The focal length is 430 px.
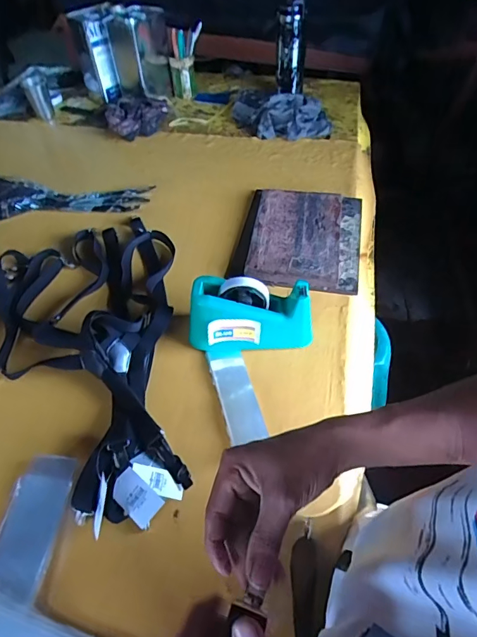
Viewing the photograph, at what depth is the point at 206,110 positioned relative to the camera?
1.28 metres

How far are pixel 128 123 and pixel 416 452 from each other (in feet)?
3.56

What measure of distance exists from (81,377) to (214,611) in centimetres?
43.3

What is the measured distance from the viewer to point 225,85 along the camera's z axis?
1365 millimetres

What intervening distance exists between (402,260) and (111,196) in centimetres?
127.1

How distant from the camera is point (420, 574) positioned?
10.35 inches

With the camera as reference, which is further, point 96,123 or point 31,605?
point 96,123

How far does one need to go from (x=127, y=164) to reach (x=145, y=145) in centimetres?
8.9

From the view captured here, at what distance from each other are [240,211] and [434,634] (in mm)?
855

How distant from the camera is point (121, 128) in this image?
1.12 m

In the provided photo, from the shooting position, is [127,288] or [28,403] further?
[127,288]

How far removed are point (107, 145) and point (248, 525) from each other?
1071 mm

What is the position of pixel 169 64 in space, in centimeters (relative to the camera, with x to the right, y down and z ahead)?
(-20.9, -77.1, 129.5)

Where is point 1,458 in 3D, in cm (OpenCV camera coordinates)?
(-33.8, 19.9, 60.7)

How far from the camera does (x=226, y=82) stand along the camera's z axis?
54.13 inches

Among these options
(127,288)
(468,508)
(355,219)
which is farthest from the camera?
(355,219)

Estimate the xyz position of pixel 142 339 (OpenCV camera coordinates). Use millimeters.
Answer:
(-159, 34, 708)

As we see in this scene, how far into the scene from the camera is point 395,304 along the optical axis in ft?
5.93

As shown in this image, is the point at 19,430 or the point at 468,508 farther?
the point at 19,430

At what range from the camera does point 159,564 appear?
52.2cm

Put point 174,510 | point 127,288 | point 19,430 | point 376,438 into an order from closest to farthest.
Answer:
point 376,438 → point 174,510 → point 19,430 → point 127,288

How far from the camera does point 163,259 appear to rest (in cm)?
86.6

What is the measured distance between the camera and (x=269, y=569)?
30.6cm
